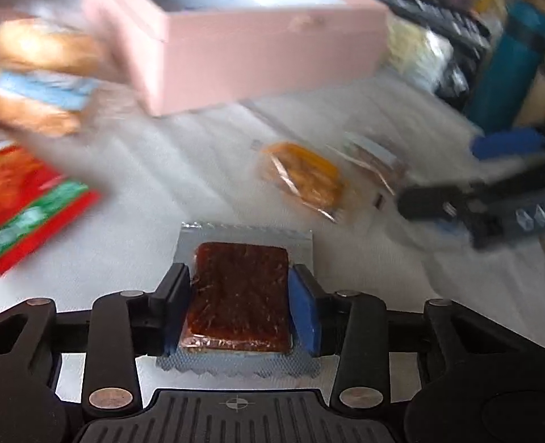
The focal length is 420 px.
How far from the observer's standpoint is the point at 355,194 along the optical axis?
0.796 ft

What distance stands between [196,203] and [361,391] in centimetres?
15.9

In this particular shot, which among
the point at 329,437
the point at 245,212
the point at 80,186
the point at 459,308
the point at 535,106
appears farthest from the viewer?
the point at 535,106

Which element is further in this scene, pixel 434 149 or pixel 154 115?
pixel 434 149

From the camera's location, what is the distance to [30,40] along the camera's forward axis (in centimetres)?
21.2

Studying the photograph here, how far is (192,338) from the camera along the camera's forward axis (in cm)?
13.1

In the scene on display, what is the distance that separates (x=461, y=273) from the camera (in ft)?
0.706

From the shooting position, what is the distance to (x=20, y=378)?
0.060m

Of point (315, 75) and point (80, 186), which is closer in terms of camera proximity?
point (80, 186)

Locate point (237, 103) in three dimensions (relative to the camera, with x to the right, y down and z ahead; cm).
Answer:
(-2.4, -8.1, 28.3)

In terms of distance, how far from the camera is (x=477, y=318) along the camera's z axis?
0.089 m

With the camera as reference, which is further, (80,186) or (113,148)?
(113,148)

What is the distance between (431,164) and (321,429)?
10.06 inches

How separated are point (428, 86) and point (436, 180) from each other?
32.4cm

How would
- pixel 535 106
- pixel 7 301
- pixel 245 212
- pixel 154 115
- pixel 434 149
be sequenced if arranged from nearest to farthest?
pixel 7 301 < pixel 245 212 < pixel 154 115 < pixel 434 149 < pixel 535 106

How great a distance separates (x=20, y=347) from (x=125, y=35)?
0.840 ft

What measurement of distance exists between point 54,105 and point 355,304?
7.61 inches

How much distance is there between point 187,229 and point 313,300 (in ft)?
0.332

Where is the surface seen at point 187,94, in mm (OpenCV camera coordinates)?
(-53, -79, 255)

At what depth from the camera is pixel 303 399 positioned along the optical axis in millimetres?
65

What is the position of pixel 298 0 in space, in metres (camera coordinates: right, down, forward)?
(0.030, -0.222, 0.388)

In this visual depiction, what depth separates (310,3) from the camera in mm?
376

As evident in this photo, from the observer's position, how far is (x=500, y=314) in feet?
0.655
